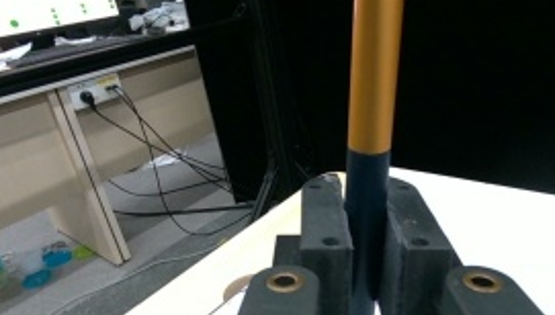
pixel column 312, row 209 depth (inches): 4
line length pixel column 52, row 197 to the pen located at column 373, row 60 (inches): 62
nearer of the pen located at column 373, row 60 and pixel column 226, row 193: pen located at column 373, row 60
pixel column 521, row 166 depth (inches): 38
